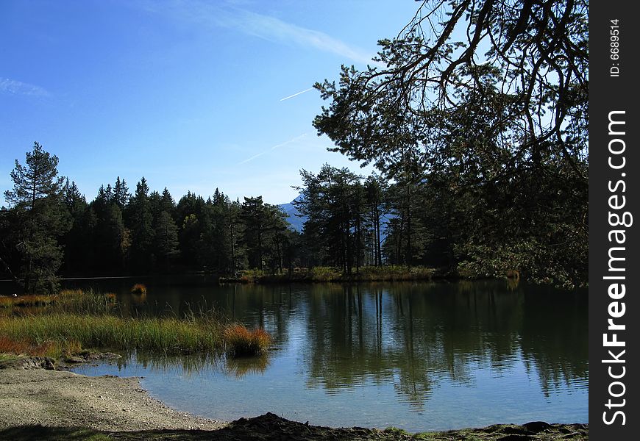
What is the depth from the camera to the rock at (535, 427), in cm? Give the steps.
Edges: (524, 428), (550, 425)
Real span parallel to the image plane ≈ 33.4 cm
Span in pixels = √((550 - 524)² + (428 - 425)²) = 26 px
Focal length ≈ 490 px
Distance from the camera = focal length × real span / span in pixels = 490 × 33.4 / 26 = 629.5 cm
